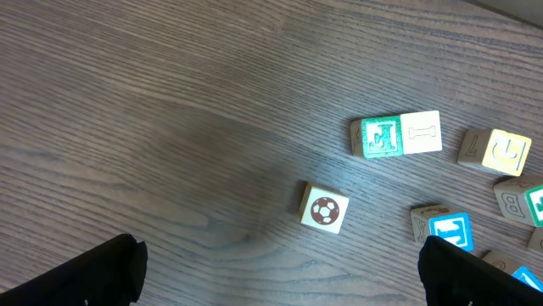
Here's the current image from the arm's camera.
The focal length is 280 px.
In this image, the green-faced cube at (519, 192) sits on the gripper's right.
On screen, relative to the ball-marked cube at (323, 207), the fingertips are lower.
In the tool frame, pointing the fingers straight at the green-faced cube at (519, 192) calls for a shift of 19.4 centimeters right and 4.8 centimeters down.
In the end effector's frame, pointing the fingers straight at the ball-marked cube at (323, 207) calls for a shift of 4.0 centimeters right and 5.7 centimeters down.
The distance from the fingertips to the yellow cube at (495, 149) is 20.8 centimeters.
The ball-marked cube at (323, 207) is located 12.3 centimeters from the end effector's fingertips.
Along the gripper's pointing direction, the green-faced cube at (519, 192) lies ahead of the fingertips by 10.8 centimeters.
